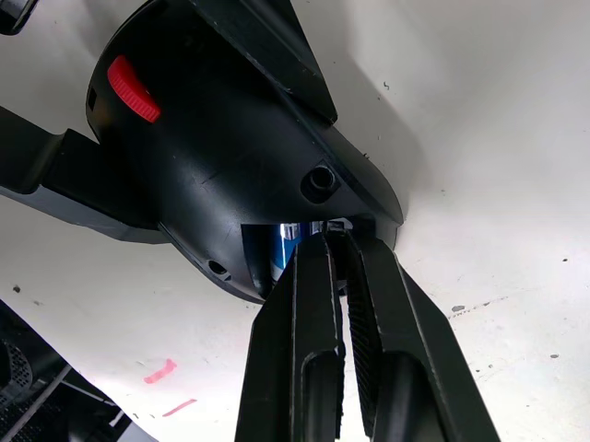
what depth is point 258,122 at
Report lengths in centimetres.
9.2

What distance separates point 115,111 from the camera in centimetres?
10.4

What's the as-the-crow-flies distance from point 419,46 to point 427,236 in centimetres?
6.2

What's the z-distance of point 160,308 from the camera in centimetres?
16.4

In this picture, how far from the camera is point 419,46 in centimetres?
10.6

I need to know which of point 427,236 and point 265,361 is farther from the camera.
point 427,236

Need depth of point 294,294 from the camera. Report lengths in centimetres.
7.0

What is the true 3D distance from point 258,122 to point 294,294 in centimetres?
4.5

